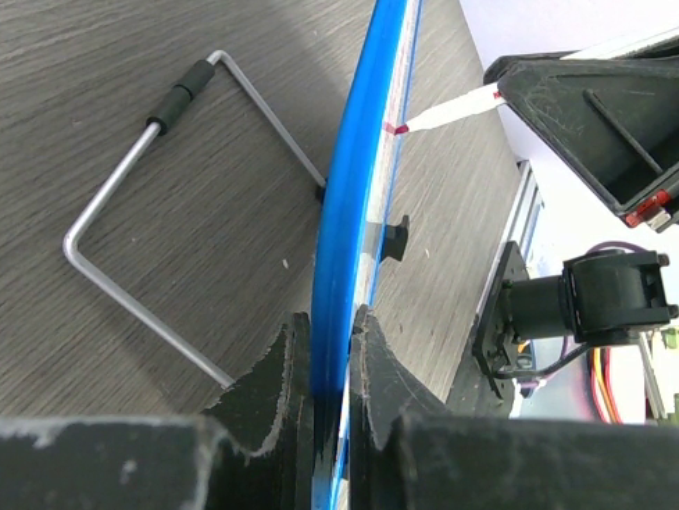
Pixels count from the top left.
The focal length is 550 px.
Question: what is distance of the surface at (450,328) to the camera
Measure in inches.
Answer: 18.5in

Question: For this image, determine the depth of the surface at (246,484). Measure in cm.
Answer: 4.4cm

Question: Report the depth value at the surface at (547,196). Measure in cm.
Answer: 81.3cm

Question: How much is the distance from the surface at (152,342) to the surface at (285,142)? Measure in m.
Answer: 0.148m

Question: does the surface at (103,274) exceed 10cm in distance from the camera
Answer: yes

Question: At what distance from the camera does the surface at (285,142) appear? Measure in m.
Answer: 0.318m

